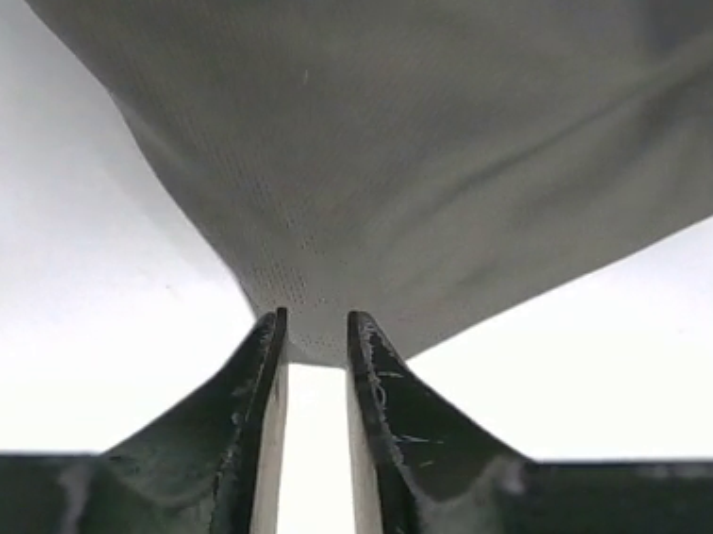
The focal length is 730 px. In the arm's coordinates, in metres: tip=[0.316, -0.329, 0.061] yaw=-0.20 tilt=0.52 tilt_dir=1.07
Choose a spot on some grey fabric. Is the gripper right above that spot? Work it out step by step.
Grey fabric: pixel (440, 46)
Spot straight below the gripper: (289, 252)
Gap right in the image ≈ 0.033 m
Gap up in the image ≈ 0.050 m
Image right, in the arm's axes = (cos(yaw), sin(yaw)) = (cos(-0.20), sin(-0.20)) = (0.980, -0.199)
Image up, in the arm's axes = (-sin(yaw), cos(yaw)) = (0.199, 0.980)
Move = gap right × image right + gap up × image up = 0.033 × (0.980, -0.199) + 0.050 × (0.199, 0.980) = (0.042, 0.042) m
New position = tip + move = (0.316, -0.329) + (0.042, 0.042) = (0.358, -0.287) m
Distance to move = √(0.042² + 0.042²) = 0.059 m
Lined up (within 0.02 m)? 0.059 ≥ 0.02, so no
